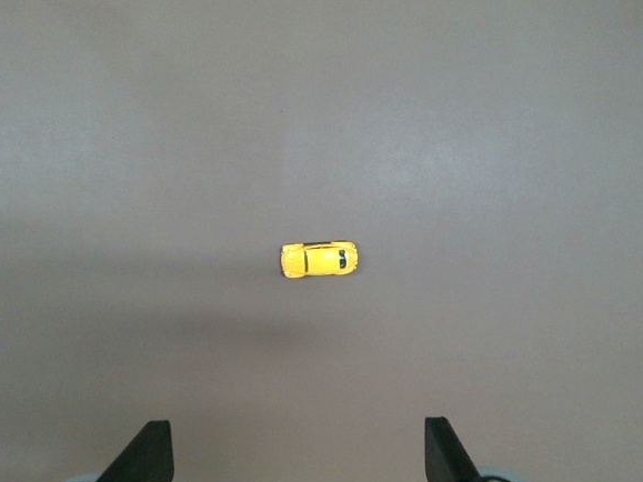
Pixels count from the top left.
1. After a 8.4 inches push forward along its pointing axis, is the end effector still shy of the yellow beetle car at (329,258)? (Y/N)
Y
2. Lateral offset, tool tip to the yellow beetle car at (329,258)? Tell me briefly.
0.6 inches right, more or less.
